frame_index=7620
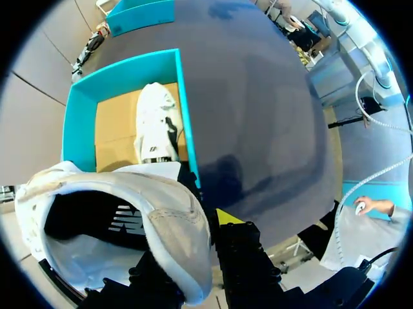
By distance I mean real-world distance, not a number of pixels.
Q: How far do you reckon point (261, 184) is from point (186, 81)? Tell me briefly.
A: Going straight from point (261, 184) to point (186, 81) covers 38.4 cm.
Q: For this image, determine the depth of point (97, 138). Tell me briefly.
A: The camera is separated from point (97, 138) by 31.3 cm.
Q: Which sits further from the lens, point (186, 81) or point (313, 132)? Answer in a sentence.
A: Checking point (313, 132) against point (186, 81), the farther from the camera turns out to be point (313, 132).
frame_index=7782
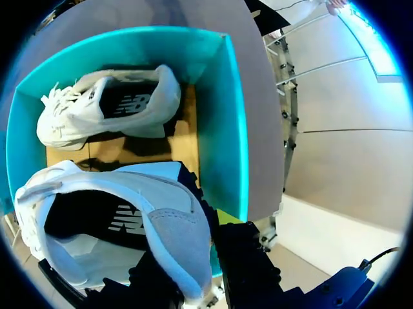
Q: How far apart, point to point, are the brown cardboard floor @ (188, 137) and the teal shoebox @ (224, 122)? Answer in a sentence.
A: As the crow flies, the brown cardboard floor @ (188, 137) to the teal shoebox @ (224, 122) is 11.0 cm.
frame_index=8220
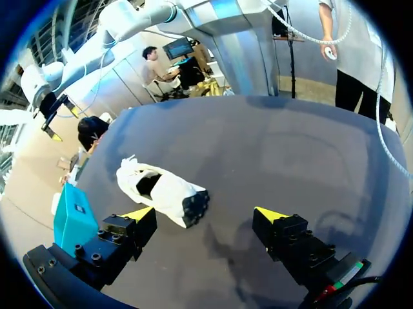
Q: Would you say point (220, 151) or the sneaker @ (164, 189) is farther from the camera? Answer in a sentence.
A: When point (220, 151) and the sneaker @ (164, 189) are compared by camera distance, the farther is point (220, 151).
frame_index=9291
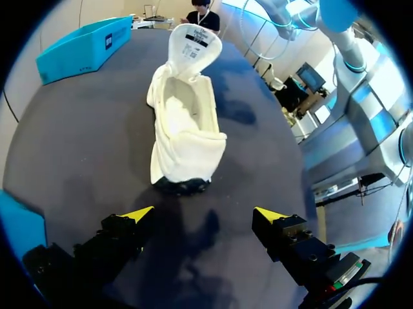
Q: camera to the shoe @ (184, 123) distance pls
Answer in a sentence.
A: Looking through the camera, the shoe @ (184, 123) is about 23.3 cm away.
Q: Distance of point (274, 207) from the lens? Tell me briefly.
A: The depth of point (274, 207) is 23.9 cm.
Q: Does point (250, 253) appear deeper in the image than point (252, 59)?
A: no
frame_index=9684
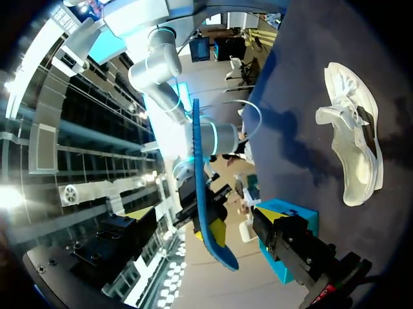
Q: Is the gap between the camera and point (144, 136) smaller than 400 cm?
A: no
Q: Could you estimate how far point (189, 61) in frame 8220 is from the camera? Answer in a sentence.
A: From where the picture was taken, point (189, 61) in frame 8220 is about 201.7 cm away.
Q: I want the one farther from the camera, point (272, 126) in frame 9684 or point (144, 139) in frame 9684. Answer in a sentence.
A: As for point (272, 126) in frame 9684 and point (144, 139) in frame 9684, the farther away is point (144, 139) in frame 9684.
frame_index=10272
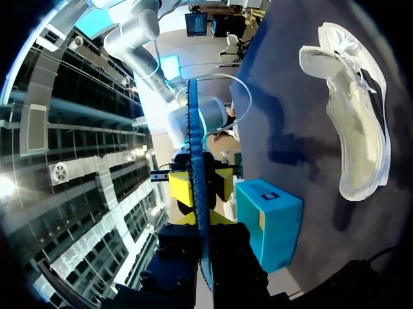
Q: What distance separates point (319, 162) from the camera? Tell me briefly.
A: The depth of point (319, 162) is 24.8 cm.
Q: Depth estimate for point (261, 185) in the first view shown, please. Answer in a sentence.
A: Measured from the camera, point (261, 185) in the first view shown is 37.7 cm away.
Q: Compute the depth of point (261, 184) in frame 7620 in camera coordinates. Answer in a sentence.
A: Along the camera's viewing axis, point (261, 184) in frame 7620 is 37.7 cm out.
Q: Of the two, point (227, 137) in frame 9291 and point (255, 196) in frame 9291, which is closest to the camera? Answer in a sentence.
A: Comparing point (227, 137) in frame 9291 and point (255, 196) in frame 9291, the smaller distance from the camera belongs to point (255, 196) in frame 9291.
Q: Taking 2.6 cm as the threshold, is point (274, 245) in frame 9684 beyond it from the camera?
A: yes
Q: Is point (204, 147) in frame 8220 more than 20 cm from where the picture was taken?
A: yes
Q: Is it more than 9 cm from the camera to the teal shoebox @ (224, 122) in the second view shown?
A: yes
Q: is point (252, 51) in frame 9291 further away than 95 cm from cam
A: yes
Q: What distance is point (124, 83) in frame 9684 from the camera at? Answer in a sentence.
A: In camera coordinates, point (124, 83) in frame 9684 has a depth of 472.7 cm.
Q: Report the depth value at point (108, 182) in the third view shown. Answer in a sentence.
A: The range from the camera to point (108, 182) in the third view shown is 46.1 cm.
